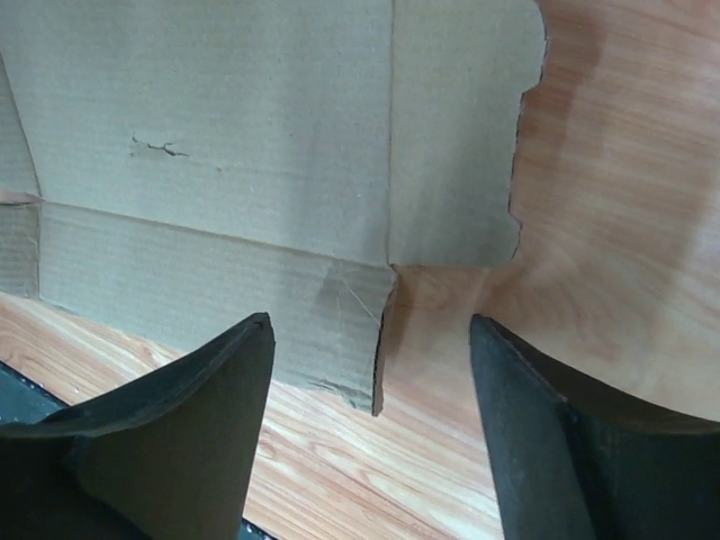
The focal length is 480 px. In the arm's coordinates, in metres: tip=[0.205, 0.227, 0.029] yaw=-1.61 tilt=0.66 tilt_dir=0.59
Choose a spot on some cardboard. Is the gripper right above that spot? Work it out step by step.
Cardboard: pixel (258, 145)
Going straight down, the gripper lands at: (374, 307)
Offset right in the picture ≈ -0.041 m
Offset up in the picture ≈ 0.051 m
Picture right, in the arm's axes = (cos(yaw), sin(yaw)) = (cos(-1.61), sin(-1.61)) = (-0.039, -0.999)
Picture up, in the arm's axes = (-sin(yaw), cos(yaw)) = (0.999, -0.039)
Move = offset right × picture right + offset up × picture up = -0.041 × (-0.039, -0.999) + 0.051 × (0.999, -0.039) = (0.053, 0.039) m
Target = tip + move = (0.205, 0.227) + (0.053, 0.039) = (0.258, 0.266) m
Length of the move = √(0.053² + 0.039²) = 0.066 m
Lined up (within 0.02 m)? 0.066 ≥ 0.02, so no
